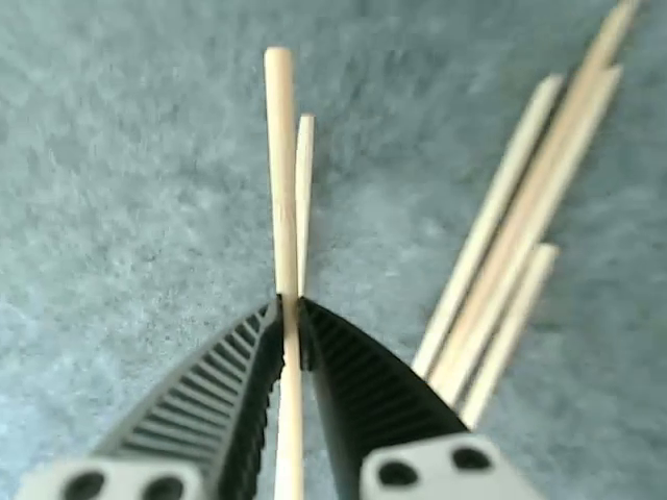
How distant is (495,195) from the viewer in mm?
155

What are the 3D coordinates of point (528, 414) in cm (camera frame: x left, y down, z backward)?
(-7.4, 6.0, -17.8)

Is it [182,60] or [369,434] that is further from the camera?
[182,60]

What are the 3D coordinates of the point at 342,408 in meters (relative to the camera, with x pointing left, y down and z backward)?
(-0.002, 0.031, -0.093)

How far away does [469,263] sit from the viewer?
0.164m

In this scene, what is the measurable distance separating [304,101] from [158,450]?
0.117 metres

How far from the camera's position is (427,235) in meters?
0.165

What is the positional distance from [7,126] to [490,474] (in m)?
0.199

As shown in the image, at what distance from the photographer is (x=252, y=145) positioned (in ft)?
0.542

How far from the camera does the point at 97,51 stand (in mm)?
164

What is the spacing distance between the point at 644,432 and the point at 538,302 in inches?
2.58

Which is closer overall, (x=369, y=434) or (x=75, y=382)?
(x=369, y=434)

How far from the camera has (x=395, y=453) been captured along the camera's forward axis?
72 millimetres

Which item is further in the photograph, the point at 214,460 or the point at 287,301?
the point at 287,301

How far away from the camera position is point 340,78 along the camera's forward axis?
154 millimetres

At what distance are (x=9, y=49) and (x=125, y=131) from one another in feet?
0.166

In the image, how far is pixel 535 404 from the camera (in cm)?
17.6

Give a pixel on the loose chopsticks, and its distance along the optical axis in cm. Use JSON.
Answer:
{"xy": [532, 203], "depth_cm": 15.6}
